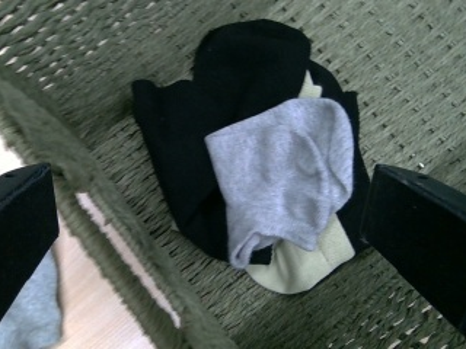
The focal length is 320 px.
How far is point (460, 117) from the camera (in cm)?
22.8
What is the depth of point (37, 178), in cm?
8.2
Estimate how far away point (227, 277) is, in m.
0.223
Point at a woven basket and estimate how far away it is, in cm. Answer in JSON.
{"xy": [47, 58], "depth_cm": 19.4}
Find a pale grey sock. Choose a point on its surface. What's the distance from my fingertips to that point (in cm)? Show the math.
Where the fingertips would meet: pixel (217, 180), depth ≈ 11.2 cm
Pale grey sock: pixel (280, 153), depth ≈ 17.9 cm
Forward = object depth - fingertip depth = 17.9 - 11.2 = 6.7 cm
Right of the fingertips ≈ 4.2 cm
Down from the fingertips ≈ -1.4 cm
Total distance = √(forward² + right² + down²) = √(6.7² + 4.2² + (-1.4)²) = 8.0 cm
